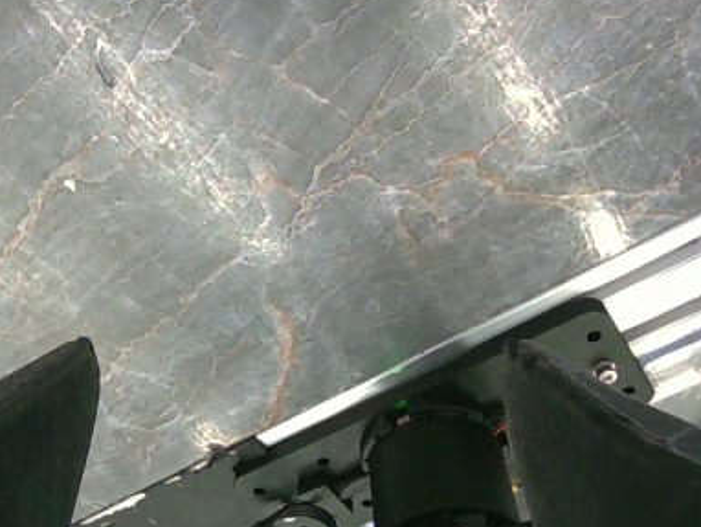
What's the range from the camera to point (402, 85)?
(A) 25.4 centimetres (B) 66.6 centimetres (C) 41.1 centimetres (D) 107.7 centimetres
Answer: (A) 25.4 centimetres
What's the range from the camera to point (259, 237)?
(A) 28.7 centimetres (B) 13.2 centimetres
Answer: (A) 28.7 centimetres
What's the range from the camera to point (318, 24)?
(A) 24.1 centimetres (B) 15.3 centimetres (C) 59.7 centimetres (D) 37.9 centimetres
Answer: (A) 24.1 centimetres
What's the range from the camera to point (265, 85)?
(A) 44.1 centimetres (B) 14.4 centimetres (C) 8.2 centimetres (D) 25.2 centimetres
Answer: (D) 25.2 centimetres
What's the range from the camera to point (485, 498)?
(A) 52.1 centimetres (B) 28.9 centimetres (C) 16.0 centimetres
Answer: (B) 28.9 centimetres
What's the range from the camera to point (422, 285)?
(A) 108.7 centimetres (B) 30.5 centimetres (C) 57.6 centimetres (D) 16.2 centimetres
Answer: (B) 30.5 centimetres
